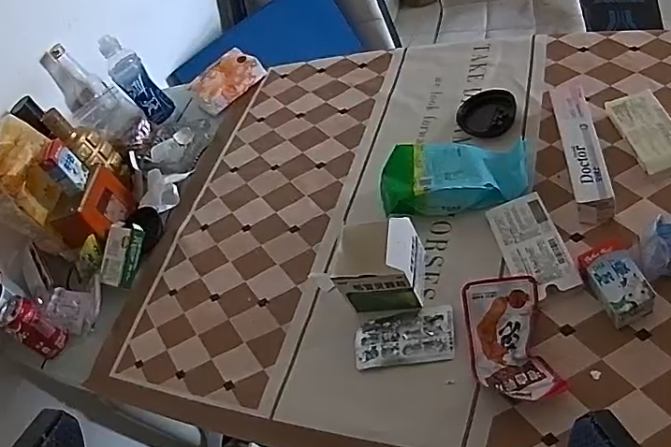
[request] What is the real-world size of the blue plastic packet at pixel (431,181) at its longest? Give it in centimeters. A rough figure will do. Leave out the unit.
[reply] 19
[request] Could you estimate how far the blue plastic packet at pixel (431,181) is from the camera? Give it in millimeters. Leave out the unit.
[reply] 701
